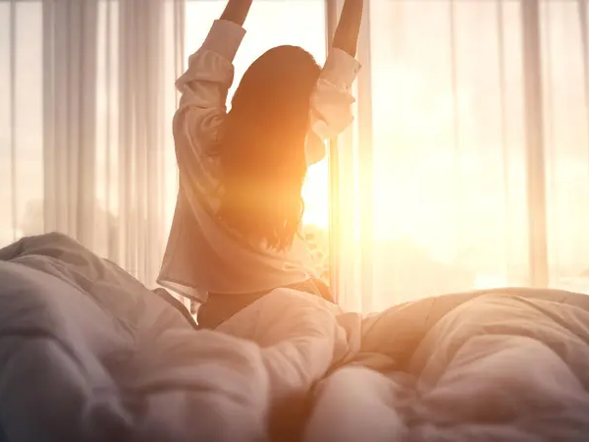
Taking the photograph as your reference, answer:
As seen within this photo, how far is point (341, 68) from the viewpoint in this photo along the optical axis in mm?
1335

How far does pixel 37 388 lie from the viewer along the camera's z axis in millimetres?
427

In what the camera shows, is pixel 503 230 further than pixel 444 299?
Yes

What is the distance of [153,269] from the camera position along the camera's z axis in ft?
8.87

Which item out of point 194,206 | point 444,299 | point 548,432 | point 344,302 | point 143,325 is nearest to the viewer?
point 548,432

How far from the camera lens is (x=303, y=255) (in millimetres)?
1493

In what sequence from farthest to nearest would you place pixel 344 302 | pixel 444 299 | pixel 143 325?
pixel 344 302
pixel 444 299
pixel 143 325

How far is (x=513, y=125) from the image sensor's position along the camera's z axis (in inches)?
106

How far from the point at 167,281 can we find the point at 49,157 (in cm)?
173

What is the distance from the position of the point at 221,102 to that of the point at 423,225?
62.1 inches

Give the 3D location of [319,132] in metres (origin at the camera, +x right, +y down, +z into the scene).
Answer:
(0.07, -0.23, 1.46)

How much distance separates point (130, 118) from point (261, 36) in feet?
2.49

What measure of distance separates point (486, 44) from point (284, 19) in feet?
3.29

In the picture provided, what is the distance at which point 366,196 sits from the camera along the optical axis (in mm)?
2664

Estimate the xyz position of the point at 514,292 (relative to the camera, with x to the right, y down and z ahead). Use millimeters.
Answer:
(347, 112, 878)

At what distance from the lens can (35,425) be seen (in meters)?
0.42

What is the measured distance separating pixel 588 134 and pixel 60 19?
262 centimetres

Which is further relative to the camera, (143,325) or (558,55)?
(558,55)

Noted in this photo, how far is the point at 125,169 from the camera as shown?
9.08 feet

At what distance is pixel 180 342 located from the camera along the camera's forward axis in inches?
21.2

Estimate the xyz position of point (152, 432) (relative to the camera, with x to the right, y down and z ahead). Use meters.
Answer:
(-0.10, 0.16, 0.43)

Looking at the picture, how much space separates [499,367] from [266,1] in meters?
2.68

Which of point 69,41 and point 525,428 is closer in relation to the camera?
point 525,428
